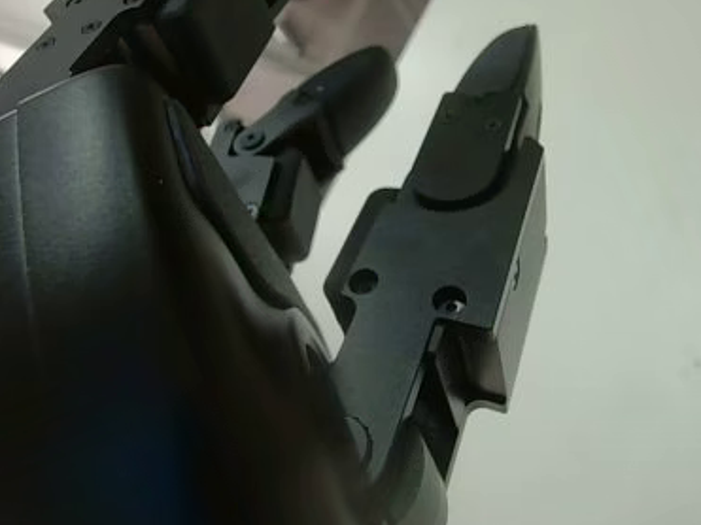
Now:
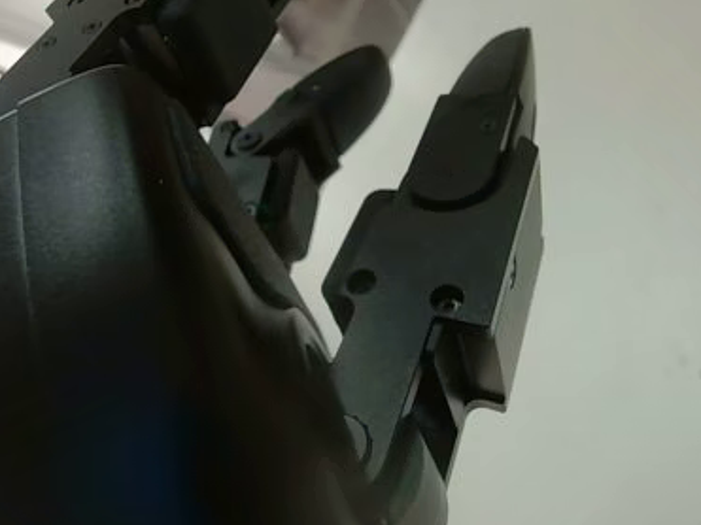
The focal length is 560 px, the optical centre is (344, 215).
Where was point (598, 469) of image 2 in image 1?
[608, 475]
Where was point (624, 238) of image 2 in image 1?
[633, 241]
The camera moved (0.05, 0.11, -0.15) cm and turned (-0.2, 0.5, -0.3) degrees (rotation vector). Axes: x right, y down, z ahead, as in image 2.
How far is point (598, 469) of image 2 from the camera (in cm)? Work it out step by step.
Match in image 1: (608, 475)
Lens distortion: small
Corrected for the turn = (608, 475) rotated by (0.2, -0.5, 0.3) degrees = (600, 473)
Shift in y = 473 - 469 = 4 px, too small to triangulate
Depth: about 25.9 cm
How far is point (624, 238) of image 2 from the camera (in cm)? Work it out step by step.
Match in image 1: (633, 241)
Lens distortion: small
Corrected for the turn = (633, 241) rotated by (0.2, -0.5, 0.3) degrees = (627, 240)
Shift in x = 627 - 624 = 3 px, too small to triangulate
Depth: about 28.3 cm
